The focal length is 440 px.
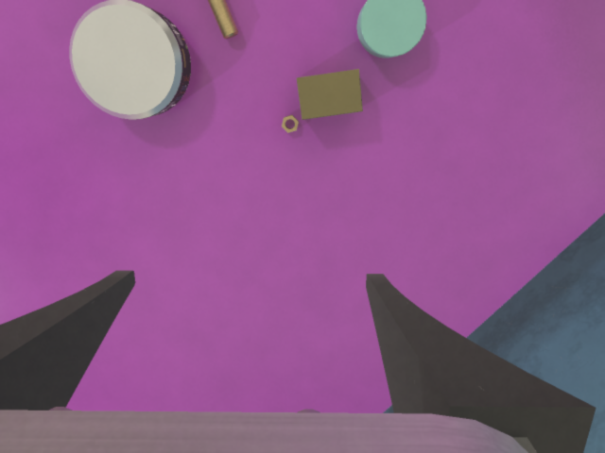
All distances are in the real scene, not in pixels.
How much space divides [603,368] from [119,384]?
591 mm

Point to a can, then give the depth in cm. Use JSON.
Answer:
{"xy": [129, 59], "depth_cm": 32.8}

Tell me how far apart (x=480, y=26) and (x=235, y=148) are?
8.71 inches

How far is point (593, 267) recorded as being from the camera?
68.9 cm

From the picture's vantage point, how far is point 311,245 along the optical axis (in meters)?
0.411

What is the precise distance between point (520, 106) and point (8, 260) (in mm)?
485

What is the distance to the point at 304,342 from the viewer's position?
17.47 inches

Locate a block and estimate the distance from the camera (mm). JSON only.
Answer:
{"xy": [330, 94], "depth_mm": 336}

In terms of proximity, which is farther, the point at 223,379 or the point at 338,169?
the point at 223,379

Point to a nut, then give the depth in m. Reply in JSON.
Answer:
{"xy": [285, 127], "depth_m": 0.370}

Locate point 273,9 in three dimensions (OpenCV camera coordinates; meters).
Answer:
(-0.023, -0.171, 0.348)

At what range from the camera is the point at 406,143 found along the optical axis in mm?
379

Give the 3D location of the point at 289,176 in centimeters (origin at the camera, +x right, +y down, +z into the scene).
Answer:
(-1.1, -4.4, 39.0)

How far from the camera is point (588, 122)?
0.370 m

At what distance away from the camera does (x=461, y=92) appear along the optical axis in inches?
14.36

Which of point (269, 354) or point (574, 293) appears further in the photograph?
point (574, 293)

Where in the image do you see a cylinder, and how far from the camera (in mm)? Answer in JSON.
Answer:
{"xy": [391, 26], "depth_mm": 324}

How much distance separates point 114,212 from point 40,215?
70 mm

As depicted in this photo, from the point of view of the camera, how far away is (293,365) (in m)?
0.453

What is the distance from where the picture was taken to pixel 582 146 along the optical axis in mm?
377

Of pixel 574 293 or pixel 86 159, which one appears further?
pixel 574 293
